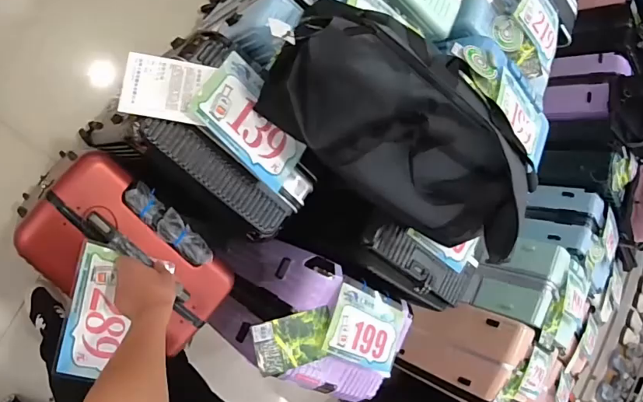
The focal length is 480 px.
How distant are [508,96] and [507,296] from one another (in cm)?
66.8

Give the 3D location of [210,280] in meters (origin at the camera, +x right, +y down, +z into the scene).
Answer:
(-0.184, 0.135, 0.784)

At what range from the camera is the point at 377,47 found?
568mm

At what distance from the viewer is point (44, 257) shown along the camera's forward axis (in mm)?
623

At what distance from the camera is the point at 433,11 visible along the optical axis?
935 mm

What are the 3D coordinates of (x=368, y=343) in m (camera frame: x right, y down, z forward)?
(0.103, 0.289, 0.949)

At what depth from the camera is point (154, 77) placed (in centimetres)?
68.7

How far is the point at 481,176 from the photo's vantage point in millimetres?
767

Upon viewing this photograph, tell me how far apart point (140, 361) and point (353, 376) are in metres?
0.58

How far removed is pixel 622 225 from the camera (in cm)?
159.1

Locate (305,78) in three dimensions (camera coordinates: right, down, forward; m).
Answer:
(-0.022, -0.193, 0.742)

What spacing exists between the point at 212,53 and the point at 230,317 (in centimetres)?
56.7

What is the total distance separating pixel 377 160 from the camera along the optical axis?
747 mm

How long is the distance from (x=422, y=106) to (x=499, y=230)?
1.062ft

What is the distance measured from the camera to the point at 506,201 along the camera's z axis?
2.488 ft

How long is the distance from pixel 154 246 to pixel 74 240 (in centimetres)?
12.5

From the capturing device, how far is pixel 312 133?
74.3 cm
